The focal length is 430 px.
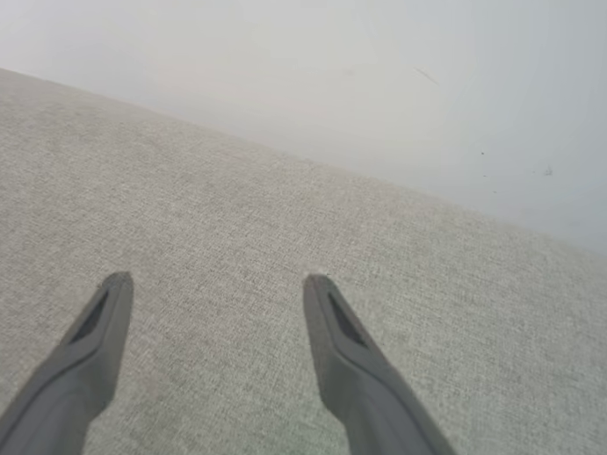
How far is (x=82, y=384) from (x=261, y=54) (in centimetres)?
48.0

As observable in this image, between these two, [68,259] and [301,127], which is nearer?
[68,259]

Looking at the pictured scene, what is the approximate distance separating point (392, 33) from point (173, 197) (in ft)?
1.06

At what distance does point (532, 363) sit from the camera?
19.8 centimetres

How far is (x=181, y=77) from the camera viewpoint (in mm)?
532

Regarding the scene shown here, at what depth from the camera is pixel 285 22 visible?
1.539 ft

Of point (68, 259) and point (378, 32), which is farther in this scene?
point (378, 32)

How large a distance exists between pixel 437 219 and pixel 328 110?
27.1 centimetres

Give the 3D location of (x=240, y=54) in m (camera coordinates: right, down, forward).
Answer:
(-0.074, -0.204, 0.499)

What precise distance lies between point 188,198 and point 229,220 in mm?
30

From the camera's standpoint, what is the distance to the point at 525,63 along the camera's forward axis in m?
0.45

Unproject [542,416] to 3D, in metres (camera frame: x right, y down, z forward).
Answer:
(0.086, 0.069, 0.178)

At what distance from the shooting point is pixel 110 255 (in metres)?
0.19

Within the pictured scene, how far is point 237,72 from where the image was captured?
0.51 m

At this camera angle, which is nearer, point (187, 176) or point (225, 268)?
point (225, 268)

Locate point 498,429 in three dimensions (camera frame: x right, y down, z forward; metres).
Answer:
(0.067, 0.071, 0.169)

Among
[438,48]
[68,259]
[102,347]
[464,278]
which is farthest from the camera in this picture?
[438,48]

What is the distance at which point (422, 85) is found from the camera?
0.48 m

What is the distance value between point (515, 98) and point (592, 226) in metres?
0.17

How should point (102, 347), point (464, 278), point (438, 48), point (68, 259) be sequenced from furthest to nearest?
point (438, 48)
point (464, 278)
point (68, 259)
point (102, 347)

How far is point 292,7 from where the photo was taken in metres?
0.46

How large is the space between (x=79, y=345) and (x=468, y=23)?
1.529 ft

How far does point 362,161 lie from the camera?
1.760 ft
